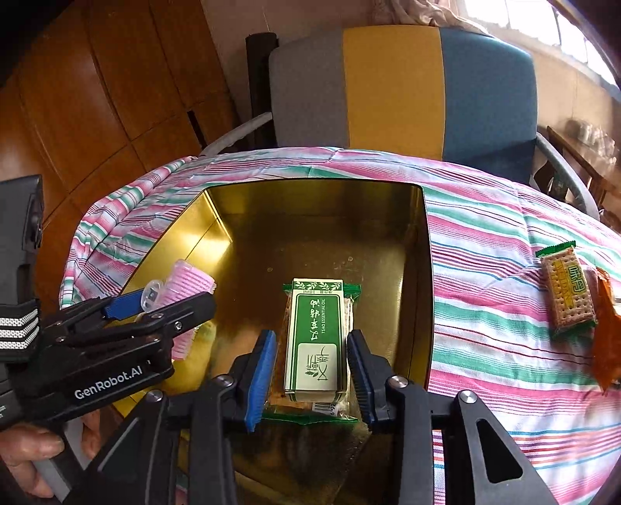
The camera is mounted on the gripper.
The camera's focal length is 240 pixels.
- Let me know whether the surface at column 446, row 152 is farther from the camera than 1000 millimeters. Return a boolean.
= false
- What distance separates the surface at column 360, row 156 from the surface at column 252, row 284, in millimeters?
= 292
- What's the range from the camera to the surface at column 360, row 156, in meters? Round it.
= 0.37
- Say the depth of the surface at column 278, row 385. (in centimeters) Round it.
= 13
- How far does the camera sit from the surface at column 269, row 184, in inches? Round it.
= 10
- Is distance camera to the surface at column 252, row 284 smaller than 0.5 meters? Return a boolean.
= true
